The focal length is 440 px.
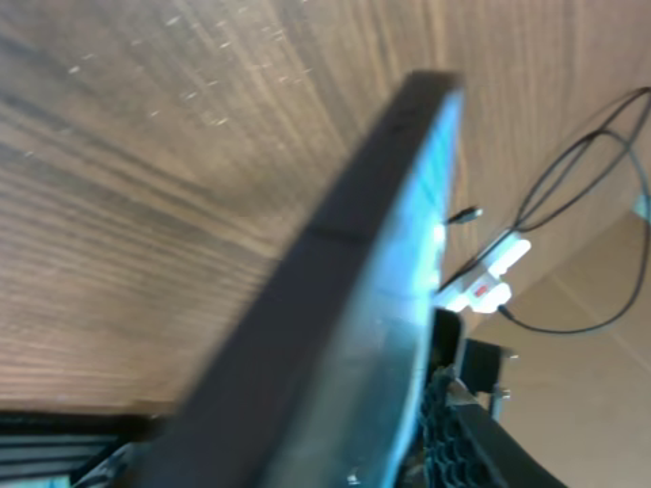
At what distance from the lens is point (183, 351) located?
14.06 inches

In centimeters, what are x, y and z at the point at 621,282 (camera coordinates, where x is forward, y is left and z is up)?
(86.7, -59.0, -7.7)

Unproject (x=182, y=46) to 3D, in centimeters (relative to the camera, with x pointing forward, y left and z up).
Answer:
(18.3, 5.9, 8.2)

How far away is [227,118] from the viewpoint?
22.0 centimetres

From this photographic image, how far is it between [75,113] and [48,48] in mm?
27

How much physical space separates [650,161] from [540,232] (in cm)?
23.7

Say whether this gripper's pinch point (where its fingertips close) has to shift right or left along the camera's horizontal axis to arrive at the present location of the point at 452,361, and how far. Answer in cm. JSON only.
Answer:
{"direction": "right", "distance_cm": 5.6}

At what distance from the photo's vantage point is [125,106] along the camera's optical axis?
188mm

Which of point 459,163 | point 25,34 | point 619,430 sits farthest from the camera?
point 619,430

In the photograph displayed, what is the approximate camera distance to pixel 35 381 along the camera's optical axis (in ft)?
0.934

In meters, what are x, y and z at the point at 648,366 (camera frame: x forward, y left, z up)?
(0.800, -0.596, -0.226)

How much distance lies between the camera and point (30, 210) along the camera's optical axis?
0.198 meters

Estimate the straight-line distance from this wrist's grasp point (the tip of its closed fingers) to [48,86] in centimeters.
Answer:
15.8

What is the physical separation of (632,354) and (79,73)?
0.972 m

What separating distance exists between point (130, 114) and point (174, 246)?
0.093 m

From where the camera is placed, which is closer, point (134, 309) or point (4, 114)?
point (4, 114)

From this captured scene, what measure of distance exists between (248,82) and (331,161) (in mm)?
88

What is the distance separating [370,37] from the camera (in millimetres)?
231

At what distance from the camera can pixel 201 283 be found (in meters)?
0.305

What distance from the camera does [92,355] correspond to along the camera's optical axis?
0.979 ft

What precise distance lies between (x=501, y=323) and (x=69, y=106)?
2.960 ft

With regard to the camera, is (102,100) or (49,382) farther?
(49,382)

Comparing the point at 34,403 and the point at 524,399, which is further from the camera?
the point at 524,399

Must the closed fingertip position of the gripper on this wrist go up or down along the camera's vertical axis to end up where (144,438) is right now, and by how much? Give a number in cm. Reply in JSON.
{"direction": "down", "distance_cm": 14.0}

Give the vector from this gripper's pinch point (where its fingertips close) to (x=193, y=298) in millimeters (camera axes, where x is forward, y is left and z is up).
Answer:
(217, 93, -5)

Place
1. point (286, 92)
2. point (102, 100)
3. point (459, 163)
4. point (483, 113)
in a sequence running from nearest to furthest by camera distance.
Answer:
1. point (102, 100)
2. point (286, 92)
3. point (483, 113)
4. point (459, 163)

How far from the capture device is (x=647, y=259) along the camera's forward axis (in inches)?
34.07
